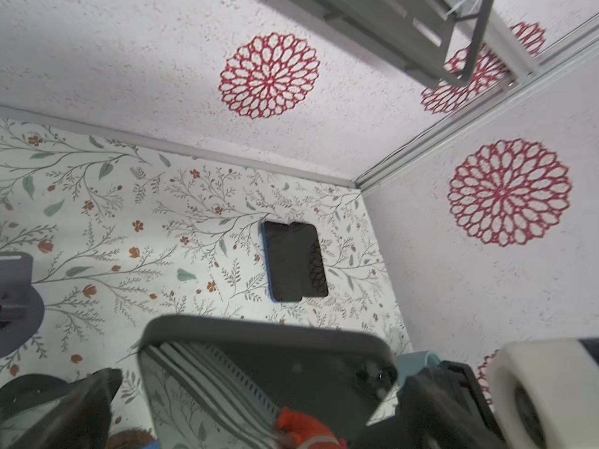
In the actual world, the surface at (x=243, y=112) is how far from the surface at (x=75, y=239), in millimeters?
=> roughly 335 mm
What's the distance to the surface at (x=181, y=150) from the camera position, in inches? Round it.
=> That's 21 in.
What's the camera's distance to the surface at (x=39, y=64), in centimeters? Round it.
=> That's 36 cm.
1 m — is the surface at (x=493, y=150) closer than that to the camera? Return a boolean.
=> true
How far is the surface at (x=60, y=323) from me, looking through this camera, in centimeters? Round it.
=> The surface at (x=60, y=323) sits about 33 cm away.
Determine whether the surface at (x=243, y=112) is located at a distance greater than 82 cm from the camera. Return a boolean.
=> false
